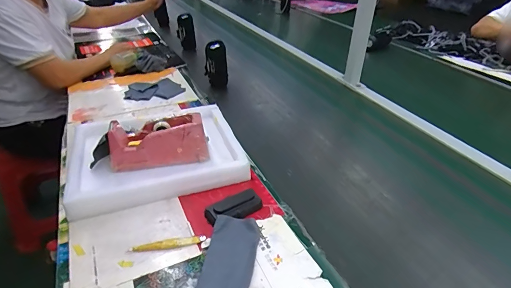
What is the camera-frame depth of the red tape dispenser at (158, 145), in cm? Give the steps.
Opposite edges: (108, 147), (206, 136)
Real size across the view ≈ 21.0 cm
Size in pixels = √((206 - 108)² + (147 - 136)²) = 99 px
Focal length ≈ 320 px
Depth = focal length × real size / size in pixels = 320 × 21.0 / 99 = 67.9 cm
